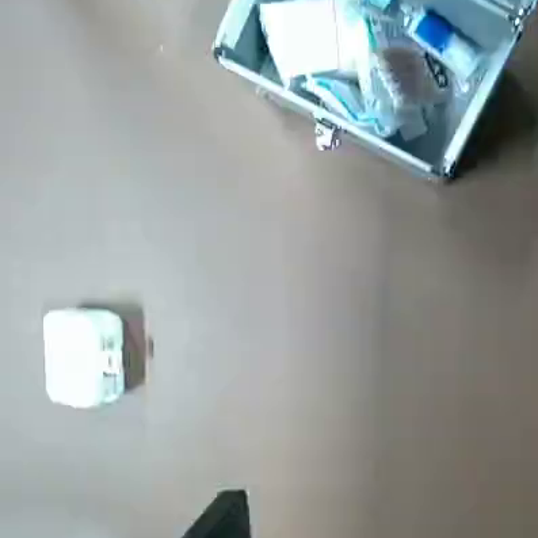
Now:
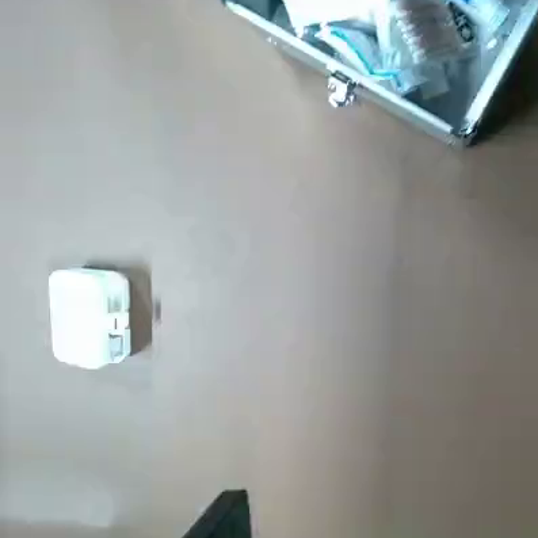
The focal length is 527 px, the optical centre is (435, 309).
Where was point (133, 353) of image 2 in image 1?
[127, 390]
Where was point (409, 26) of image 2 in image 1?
[389, 75]
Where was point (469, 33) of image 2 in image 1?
[444, 79]
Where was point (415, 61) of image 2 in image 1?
[395, 107]
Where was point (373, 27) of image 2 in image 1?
[355, 77]
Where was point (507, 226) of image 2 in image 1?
[487, 256]
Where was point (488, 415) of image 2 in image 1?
[476, 437]
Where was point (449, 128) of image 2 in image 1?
[428, 167]
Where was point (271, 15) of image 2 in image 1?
[259, 68]
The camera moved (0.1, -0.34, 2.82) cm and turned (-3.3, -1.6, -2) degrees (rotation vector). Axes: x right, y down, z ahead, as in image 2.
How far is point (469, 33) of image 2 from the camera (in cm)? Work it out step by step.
Same point in image 1: (444, 79)
Lens distortion: small
With the camera's turn undone = (444, 79) rotated by (3.3, 1.6, 2) degrees = (468, 42)
Parallax in y = 42 - 33 = 9 px, too small to triangulate
Depth ≈ 53.6 cm
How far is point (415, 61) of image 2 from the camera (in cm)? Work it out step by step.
Same point in image 1: (395, 107)
Lens distortion: small
With the camera's turn undone = (395, 107) rotated by (3.3, 1.6, 2) degrees = (417, 71)
Parallax in y = 71 - 61 = 10 px
Pixels from centre = 71 - 309 = -238 px
Depth = (focal length * move down - pixels from centre * move ahead) / parallax = (527 * (-0.34) - (-238) * 2.82) / 10 = (-179.18 - (-671.16)) / 10 = 491.98 / 10 = 49.2 cm
